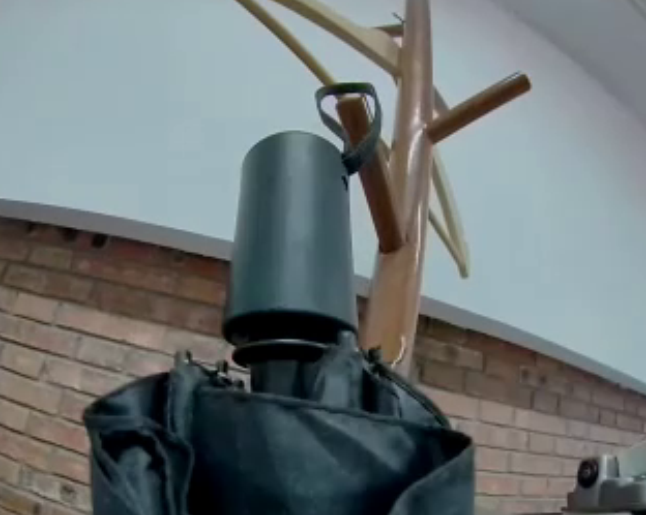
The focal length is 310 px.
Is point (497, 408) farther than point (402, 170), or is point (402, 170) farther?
point (497, 408)

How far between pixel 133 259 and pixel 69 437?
38.3cm

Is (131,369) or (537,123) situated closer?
(131,369)

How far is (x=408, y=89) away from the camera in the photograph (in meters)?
0.27

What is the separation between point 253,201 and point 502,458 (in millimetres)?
853

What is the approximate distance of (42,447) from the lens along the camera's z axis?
0.40m

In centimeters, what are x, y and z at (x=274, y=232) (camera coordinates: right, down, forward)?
(-1.6, -0.9, 10.9)

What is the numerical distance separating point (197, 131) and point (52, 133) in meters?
0.31

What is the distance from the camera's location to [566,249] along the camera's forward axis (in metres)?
0.71

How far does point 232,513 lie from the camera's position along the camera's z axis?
5.4cm

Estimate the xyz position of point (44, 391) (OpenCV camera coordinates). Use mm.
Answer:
(-552, 229, 442)

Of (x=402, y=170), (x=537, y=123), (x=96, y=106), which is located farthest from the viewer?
(x=537, y=123)

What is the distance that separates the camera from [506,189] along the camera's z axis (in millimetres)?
716

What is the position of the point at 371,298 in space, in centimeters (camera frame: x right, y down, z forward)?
(2.9, 2.4, 18.6)

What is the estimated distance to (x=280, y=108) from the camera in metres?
0.65

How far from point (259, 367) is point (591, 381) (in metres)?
1.17

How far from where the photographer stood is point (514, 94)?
8.83 inches

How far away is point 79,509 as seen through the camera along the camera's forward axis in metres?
0.36

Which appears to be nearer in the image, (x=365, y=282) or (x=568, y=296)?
(x=365, y=282)

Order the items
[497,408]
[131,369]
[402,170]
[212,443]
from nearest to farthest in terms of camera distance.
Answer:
[212,443] → [402,170] → [131,369] → [497,408]

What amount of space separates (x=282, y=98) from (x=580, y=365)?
97.7 cm

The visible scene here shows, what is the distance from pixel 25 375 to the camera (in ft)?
1.46

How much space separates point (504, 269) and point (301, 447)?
27.22 inches
